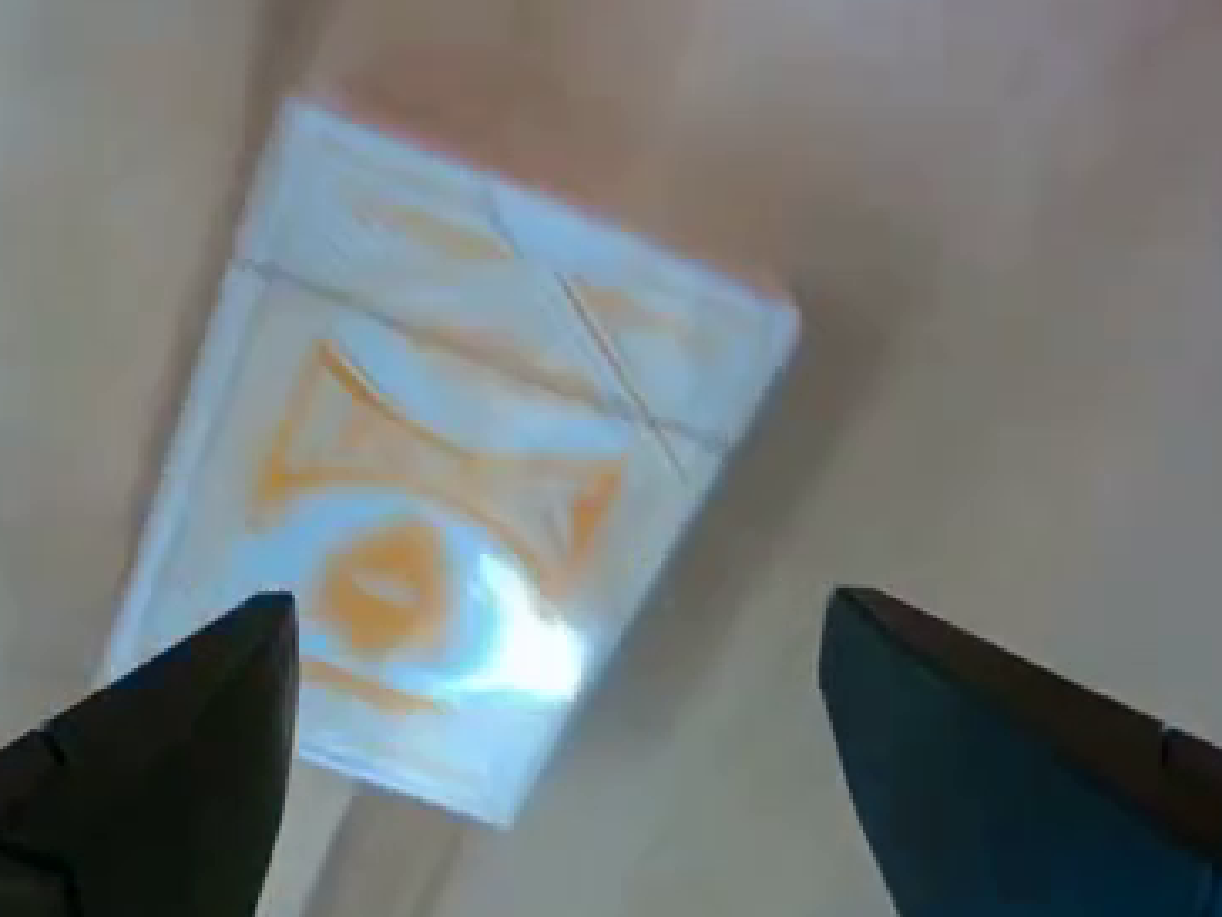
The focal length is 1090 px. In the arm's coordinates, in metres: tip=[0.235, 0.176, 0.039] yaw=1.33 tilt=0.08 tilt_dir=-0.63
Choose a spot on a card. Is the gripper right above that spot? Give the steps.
Card: pixel (458, 465)
Where the gripper would land: (555, 473)
Offset right in the image: about -0.013 m
Offset up in the image: about 0.001 m
Image right, in the arm's axes = (cos(yaw), sin(yaw)) = (cos(1.33), sin(1.33)) = (0.238, 0.971)
Image up, in the arm's axes = (-sin(yaw), cos(yaw)) = (-0.971, 0.238)
Move = offset right * image right + offset up * image up = -0.013 * (0.238, 0.971) + 0.001 * (-0.971, 0.238) = (-0.004, -0.012) m
New position = tip + move = (0.235, 0.176) + (-0.004, -0.012) = (0.231, 0.164) m
Length of the move = sqrt((-0.004)^2 + (-0.012)^2) = 0.013 m
Lined up (within 0.02 m)? 0.013 < 0.02, so yes
